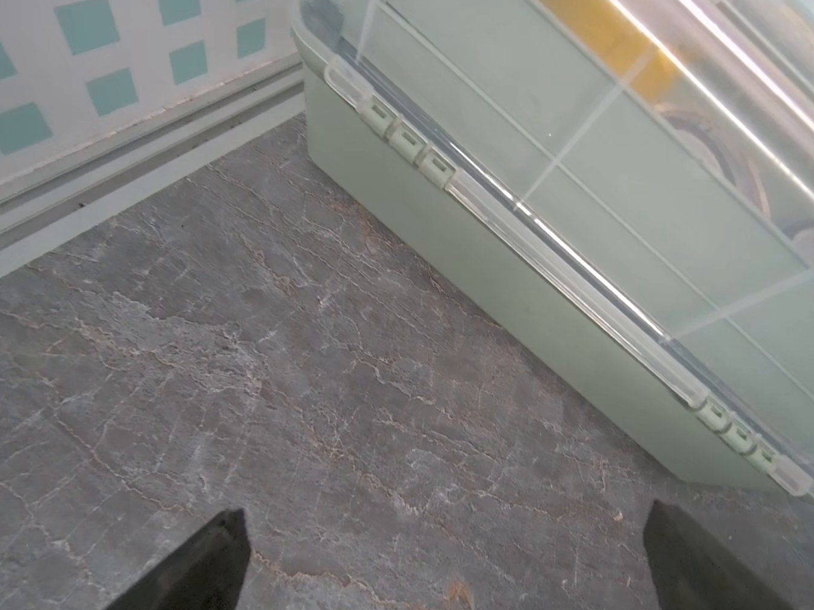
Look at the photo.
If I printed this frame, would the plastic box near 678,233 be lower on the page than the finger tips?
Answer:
No.
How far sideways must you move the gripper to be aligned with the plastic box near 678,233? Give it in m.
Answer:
Looks like 0.104m right.
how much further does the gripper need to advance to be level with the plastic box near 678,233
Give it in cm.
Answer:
The plastic box near 678,233: 11.3cm.
